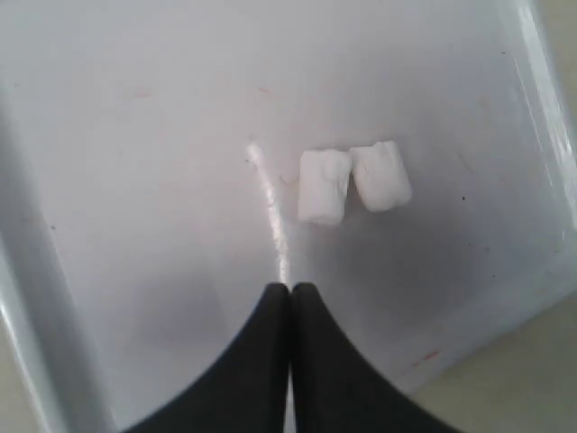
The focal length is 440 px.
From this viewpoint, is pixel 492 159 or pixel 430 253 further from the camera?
pixel 492 159

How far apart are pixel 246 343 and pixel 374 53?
5.89 inches

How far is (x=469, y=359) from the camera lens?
202 millimetres

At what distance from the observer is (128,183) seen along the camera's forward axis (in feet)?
0.493

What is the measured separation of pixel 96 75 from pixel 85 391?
10.1 centimetres

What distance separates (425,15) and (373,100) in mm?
53

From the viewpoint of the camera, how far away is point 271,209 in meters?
0.169

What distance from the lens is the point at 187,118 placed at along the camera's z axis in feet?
0.525

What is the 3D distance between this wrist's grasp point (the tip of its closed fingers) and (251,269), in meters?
0.047

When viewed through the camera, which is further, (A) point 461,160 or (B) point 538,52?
(B) point 538,52

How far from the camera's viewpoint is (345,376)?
0.074 m

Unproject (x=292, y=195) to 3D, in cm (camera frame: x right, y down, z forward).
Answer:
(0.2, 0.0, 17.3)

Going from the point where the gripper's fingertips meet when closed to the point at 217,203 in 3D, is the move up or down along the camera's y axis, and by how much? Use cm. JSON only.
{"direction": "up", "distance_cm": 2.9}

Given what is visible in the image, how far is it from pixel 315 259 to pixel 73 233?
0.283 feet

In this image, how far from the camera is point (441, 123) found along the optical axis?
20.6cm

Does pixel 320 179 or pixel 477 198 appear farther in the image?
pixel 477 198

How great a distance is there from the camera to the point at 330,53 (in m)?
0.186

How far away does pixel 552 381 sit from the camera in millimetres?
221

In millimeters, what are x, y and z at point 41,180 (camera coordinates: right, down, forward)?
(-77, -5, 140)

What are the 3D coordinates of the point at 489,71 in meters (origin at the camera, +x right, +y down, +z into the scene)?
(0.100, -0.062, 0.221)

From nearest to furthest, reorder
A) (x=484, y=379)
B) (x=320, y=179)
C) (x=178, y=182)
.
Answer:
1. (x=178, y=182)
2. (x=320, y=179)
3. (x=484, y=379)

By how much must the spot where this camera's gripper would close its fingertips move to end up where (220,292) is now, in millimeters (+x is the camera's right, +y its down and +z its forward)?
(-26, 3, 39)

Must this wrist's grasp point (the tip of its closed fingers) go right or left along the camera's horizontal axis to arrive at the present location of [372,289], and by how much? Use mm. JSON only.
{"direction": "right", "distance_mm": 34}

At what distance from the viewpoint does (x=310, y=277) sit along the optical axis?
17.3 centimetres

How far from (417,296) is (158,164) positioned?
12.0cm

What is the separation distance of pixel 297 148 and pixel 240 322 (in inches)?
2.75

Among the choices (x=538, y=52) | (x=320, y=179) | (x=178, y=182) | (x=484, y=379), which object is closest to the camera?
(x=178, y=182)
